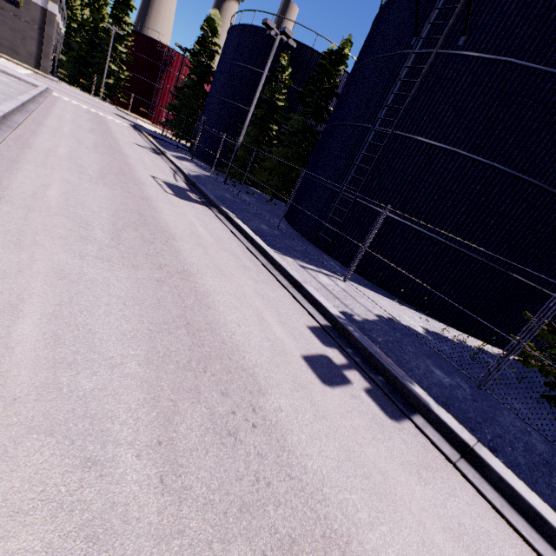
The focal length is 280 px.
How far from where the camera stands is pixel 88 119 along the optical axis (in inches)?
793

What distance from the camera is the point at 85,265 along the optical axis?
4684mm

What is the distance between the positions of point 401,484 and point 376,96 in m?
14.7

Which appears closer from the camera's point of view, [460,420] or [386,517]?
[386,517]

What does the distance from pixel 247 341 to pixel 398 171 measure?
1062 cm

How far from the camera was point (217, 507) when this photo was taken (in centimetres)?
244

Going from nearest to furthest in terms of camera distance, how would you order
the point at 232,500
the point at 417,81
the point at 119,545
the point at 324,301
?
1. the point at 119,545
2. the point at 232,500
3. the point at 324,301
4. the point at 417,81

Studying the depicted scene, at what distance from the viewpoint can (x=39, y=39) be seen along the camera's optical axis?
3750 cm

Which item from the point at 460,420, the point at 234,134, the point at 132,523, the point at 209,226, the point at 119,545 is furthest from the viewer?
the point at 234,134

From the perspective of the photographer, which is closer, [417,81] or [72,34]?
[417,81]

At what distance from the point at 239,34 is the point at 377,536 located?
33565 millimetres

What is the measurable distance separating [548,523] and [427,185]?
34.6ft

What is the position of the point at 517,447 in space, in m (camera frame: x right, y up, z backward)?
(4.84, -3.44, -5.62)

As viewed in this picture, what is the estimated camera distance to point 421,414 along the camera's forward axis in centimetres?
502

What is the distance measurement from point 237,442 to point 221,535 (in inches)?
33.0

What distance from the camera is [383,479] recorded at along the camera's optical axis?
3.48 metres

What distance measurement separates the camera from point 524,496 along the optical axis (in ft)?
12.9

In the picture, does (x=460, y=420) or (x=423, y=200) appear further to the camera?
(x=423, y=200)

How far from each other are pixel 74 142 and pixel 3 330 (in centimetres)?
1246

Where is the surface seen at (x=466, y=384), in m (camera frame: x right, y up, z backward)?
(4.76, -2.69, -7.04)

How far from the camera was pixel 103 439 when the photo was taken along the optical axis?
8.27 feet

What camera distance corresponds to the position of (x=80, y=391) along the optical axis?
281 centimetres

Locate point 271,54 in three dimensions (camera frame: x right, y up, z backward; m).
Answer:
(-0.42, 14.52, -18.05)
